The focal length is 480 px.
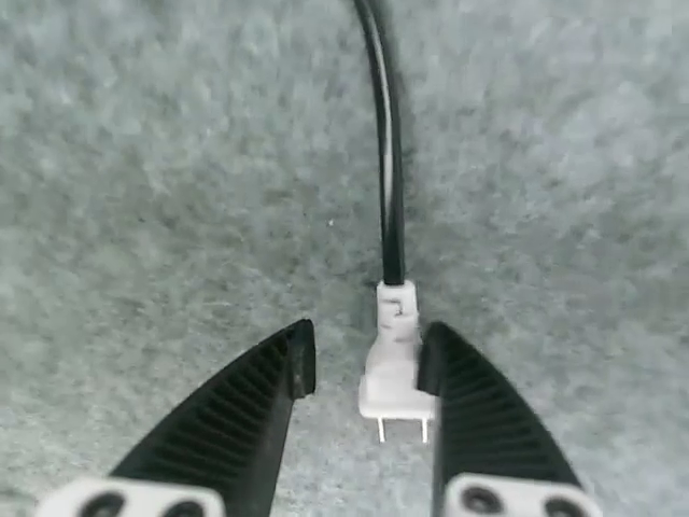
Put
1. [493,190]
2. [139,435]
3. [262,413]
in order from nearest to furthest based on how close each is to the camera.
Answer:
1. [262,413]
2. [493,190]
3. [139,435]

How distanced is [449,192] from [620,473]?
0.11m

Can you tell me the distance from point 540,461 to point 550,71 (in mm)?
80

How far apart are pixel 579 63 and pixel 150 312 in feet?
0.42

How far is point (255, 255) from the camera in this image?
131 mm

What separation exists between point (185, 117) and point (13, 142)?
46 mm

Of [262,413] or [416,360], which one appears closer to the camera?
[262,413]

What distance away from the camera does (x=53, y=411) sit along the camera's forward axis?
0.16 meters

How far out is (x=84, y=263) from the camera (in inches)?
5.35

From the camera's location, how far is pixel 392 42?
107mm

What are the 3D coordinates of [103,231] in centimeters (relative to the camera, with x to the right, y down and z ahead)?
(-6.8, -0.8, 13.1)

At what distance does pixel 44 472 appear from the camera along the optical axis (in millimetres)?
175

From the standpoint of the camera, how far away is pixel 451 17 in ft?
0.34

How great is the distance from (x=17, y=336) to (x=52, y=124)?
70 millimetres

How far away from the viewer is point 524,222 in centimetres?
12.2

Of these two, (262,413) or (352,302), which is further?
(352,302)

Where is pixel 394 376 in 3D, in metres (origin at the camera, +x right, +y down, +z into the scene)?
(0.010, 0.030, 0.126)

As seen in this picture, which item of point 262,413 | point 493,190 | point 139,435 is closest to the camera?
point 262,413

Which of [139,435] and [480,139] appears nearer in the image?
[480,139]

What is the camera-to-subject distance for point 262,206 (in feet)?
0.41

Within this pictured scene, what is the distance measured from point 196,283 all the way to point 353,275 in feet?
0.15

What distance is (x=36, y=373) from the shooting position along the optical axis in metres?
0.15

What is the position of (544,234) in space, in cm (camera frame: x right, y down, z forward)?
(4.8, -0.6, 12.3)
